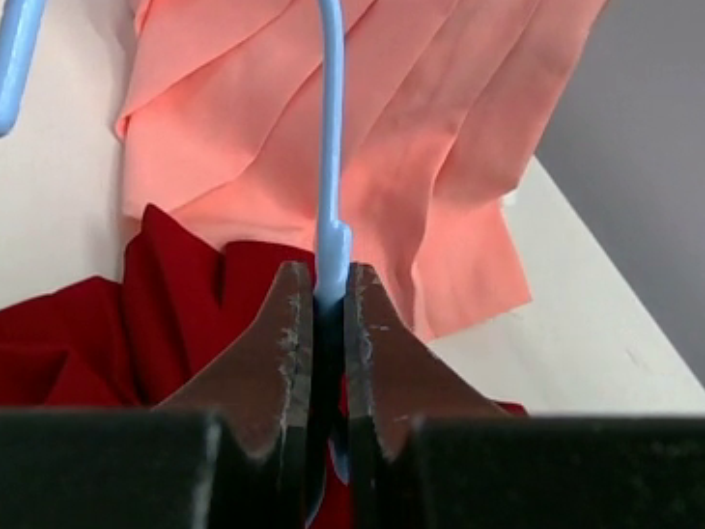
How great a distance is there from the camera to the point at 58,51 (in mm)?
492

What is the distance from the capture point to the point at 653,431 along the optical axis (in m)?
0.036

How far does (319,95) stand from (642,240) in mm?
452

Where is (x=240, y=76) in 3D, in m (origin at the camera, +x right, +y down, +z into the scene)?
(-0.074, -0.124, 0.488)

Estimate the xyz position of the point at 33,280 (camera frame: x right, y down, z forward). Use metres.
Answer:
(-0.171, 0.008, 0.404)

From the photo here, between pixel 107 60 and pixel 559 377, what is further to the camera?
pixel 559 377

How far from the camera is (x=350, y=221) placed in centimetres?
52.5

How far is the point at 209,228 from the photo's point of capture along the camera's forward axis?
0.476 meters

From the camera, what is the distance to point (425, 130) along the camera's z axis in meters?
0.500

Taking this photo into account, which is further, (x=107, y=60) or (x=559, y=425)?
(x=107, y=60)

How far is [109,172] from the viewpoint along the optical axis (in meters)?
0.466

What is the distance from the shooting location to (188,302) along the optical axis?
1.385ft

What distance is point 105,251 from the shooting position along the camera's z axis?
0.437 metres

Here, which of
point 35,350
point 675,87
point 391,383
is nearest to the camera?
point 391,383

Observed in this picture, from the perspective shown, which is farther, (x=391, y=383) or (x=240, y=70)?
(x=240, y=70)

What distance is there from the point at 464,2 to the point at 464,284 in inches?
8.29

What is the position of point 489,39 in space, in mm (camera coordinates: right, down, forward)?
(82, -135, 442)

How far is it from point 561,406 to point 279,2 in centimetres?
36.3

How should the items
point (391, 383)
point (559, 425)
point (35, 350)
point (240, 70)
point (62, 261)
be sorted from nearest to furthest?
point (559, 425) < point (391, 383) < point (35, 350) < point (62, 261) < point (240, 70)

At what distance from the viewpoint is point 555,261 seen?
2.241ft

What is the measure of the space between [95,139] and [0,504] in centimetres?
47.2

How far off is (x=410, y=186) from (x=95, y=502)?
48.4cm

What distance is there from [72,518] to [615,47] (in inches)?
31.29
